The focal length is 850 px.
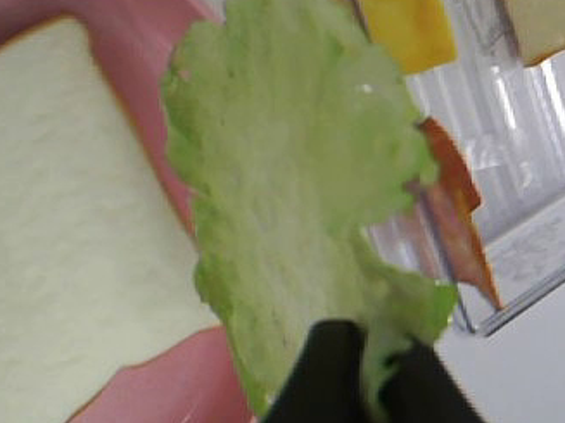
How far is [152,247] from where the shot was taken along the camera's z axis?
26.9 centimetres

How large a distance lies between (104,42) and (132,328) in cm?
9.0

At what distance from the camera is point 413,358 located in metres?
0.10

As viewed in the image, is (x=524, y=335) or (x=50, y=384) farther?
(x=524, y=335)

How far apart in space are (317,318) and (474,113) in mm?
249

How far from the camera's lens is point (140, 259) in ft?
0.88

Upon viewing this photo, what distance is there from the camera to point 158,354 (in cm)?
27.1

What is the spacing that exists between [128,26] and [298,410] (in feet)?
0.68

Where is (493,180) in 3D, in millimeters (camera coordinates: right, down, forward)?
(92, -13, 365)

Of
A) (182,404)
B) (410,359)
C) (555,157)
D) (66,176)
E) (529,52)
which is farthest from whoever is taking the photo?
(555,157)

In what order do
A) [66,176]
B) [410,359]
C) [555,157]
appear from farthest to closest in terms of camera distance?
[555,157], [66,176], [410,359]

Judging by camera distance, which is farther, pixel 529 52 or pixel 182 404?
pixel 529 52

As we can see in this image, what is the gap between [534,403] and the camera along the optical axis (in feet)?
1.26

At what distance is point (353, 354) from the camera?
10.6 cm

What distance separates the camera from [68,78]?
0.26 m

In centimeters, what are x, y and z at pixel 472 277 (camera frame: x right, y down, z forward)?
(5.9, 2.1, 26.4)

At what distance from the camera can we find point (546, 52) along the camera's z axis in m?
0.35

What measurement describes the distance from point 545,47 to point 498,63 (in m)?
0.02

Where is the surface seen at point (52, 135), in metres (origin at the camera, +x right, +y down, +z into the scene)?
(-0.066, -0.022, 0.253)

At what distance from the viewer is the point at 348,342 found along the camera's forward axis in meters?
0.11

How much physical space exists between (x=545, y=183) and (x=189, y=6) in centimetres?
19.4

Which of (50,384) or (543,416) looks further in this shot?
(543,416)
